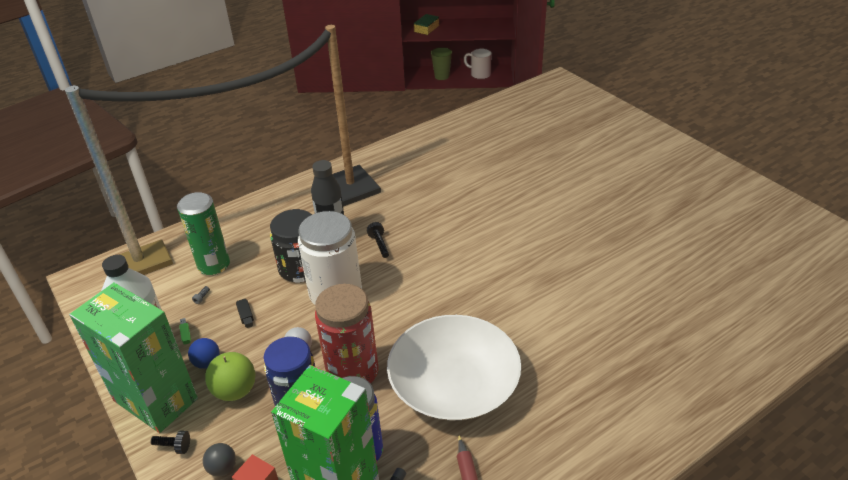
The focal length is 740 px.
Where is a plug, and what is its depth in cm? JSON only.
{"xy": [245, 312], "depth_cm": 110.9}
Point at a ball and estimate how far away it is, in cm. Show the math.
Position in the image: (219, 459)
Opposite edges: (203, 460), (235, 460)
Size in the image = 235 - 203 = 32 px
Actual size ≈ 3.8 cm
Depth = focal length · actual size / size in the image = 740 · 3.8 / 32 = 87.9 cm
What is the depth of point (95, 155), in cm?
106.6
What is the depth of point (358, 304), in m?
0.933
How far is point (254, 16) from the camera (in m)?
3.513
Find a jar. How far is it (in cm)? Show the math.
Position in the image: (346, 332)
Opposite edges: (319, 338), (373, 331)
Size in the image = √((373 - 319)² + (338 - 331)²) = 54 px
Actual size ≈ 6.9 cm
Depth = focal length · actual size / size in the image = 740 · 6.9 / 54 = 94.6 cm
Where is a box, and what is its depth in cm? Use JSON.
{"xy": [135, 355], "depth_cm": 88.0}
